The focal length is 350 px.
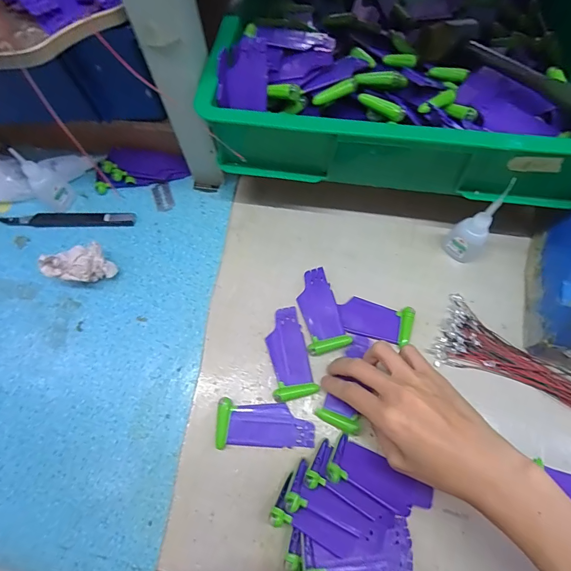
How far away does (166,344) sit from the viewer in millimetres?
366

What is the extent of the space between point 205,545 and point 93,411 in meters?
0.159

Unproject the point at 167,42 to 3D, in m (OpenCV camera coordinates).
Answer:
(-0.092, -0.190, 0.277)

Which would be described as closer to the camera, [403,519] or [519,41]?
[403,519]

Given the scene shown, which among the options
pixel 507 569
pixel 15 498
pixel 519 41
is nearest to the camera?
pixel 507 569

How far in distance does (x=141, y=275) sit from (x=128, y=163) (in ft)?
0.472

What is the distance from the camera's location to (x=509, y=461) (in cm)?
24.0

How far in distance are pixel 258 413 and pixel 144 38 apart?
0.331 m

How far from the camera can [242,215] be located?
419mm

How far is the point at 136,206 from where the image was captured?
0.430 metres

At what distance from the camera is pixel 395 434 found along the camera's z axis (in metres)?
0.262

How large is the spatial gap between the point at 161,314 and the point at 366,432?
237 millimetres

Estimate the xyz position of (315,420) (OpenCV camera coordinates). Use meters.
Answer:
(0.029, 0.128, 0.335)

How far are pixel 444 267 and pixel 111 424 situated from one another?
0.375 metres

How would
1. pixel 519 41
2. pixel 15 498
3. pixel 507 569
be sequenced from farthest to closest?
pixel 519 41, pixel 15 498, pixel 507 569

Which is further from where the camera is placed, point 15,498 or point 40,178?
point 40,178

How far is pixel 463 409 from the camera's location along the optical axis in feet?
0.883

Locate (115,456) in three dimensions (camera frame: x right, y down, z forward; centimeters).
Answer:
(-15.7, 15.7, 32.7)

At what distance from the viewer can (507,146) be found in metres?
0.275

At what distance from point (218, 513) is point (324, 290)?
9.00 inches

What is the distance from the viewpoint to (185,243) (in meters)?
0.409

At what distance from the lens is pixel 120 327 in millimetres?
374

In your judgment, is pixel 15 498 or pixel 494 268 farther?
pixel 494 268
